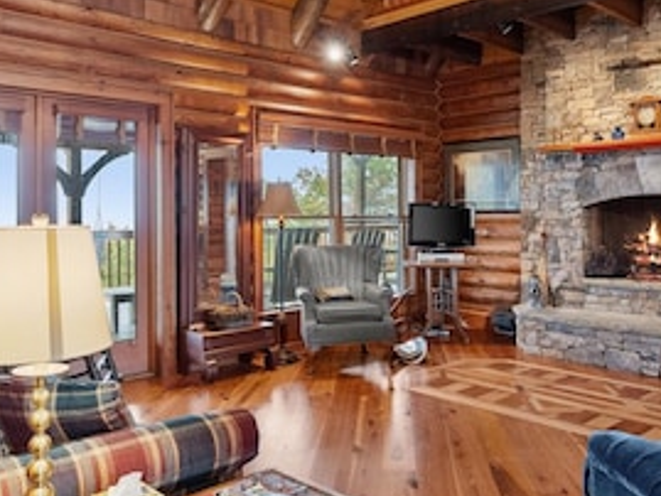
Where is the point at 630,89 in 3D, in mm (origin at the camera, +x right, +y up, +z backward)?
(2669, 1403, -5462)

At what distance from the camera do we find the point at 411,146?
710cm

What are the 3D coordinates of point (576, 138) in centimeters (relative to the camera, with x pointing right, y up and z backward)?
(231, 102, -583)

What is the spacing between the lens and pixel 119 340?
5457 millimetres

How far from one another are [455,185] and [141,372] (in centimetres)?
373

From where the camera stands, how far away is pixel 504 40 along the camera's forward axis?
620 cm

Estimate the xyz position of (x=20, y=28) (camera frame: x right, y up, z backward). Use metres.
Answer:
(-2.11, 1.54, -4.80)

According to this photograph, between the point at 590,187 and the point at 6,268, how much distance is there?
17.5 ft

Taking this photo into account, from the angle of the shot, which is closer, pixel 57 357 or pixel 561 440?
pixel 57 357

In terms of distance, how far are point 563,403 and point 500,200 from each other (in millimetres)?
2932

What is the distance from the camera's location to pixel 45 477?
1.54 m

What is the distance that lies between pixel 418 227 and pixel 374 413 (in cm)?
270

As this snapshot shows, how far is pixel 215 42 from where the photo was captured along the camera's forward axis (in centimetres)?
569

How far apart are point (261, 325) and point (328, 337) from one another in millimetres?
621

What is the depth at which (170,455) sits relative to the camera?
1.91 meters

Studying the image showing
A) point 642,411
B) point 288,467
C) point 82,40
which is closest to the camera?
point 288,467

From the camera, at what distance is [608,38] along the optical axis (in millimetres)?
5616

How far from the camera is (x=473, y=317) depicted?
7052mm

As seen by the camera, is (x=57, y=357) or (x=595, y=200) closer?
(x=57, y=357)

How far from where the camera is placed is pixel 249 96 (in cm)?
594

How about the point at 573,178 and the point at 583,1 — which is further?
the point at 573,178

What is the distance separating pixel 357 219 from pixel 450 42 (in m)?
2.09

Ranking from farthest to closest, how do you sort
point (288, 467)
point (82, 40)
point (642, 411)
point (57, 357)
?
point (82, 40) → point (642, 411) → point (288, 467) → point (57, 357)
